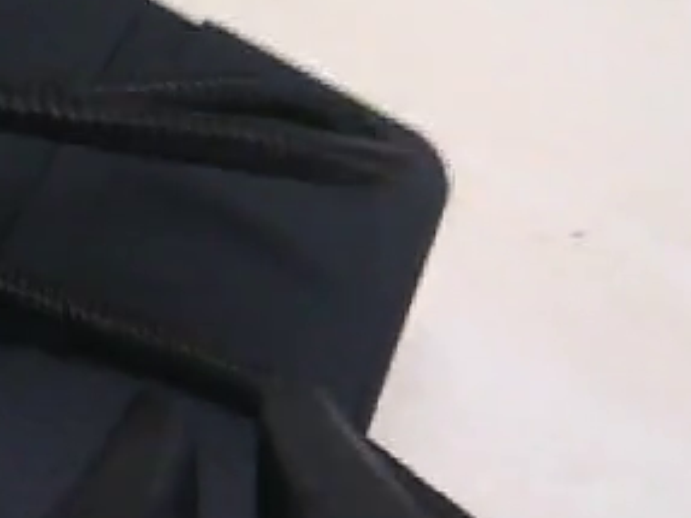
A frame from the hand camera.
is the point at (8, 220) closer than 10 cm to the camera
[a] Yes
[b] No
b

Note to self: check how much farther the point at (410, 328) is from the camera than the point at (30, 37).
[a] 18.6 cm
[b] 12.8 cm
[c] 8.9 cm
c

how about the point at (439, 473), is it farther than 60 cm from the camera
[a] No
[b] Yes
a

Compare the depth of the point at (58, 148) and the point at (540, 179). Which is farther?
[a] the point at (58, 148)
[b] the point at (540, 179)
b

